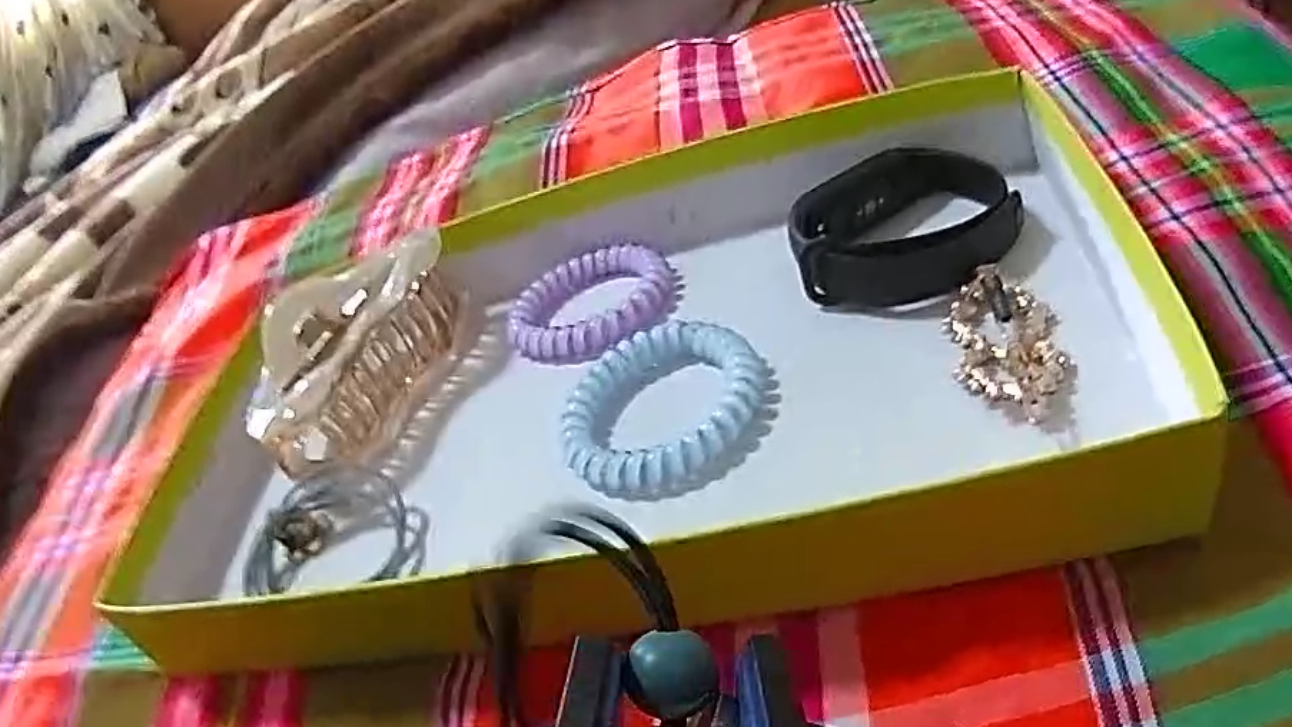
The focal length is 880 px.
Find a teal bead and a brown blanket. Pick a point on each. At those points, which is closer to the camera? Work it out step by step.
Teal bead: pixel (673, 667), depth ~ 11.8 cm
Brown blanket: pixel (387, 33), depth ~ 64.0 cm
Comparison: 11.8 < 64.0
Closer: teal bead
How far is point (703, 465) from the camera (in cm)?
20.3
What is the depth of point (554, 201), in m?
0.277
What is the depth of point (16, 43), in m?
1.792
